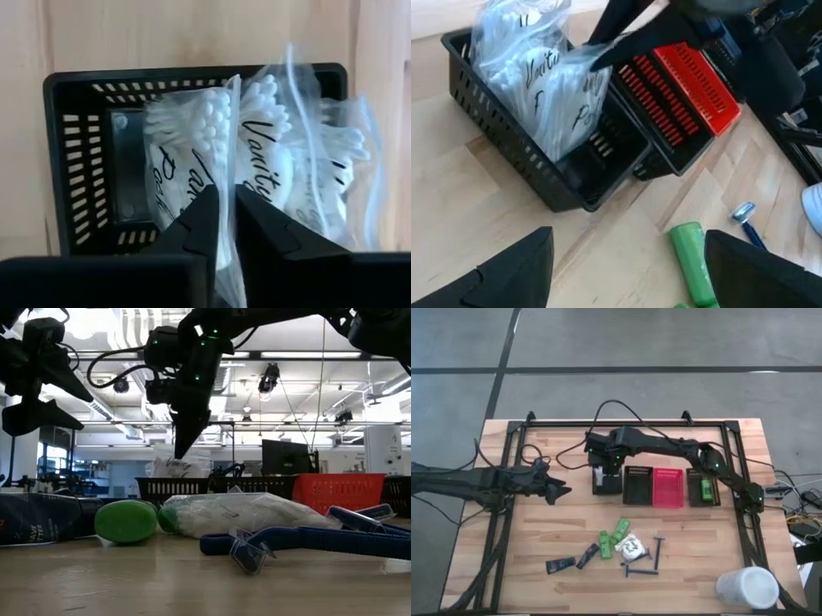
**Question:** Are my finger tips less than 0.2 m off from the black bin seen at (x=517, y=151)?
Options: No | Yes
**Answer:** Yes

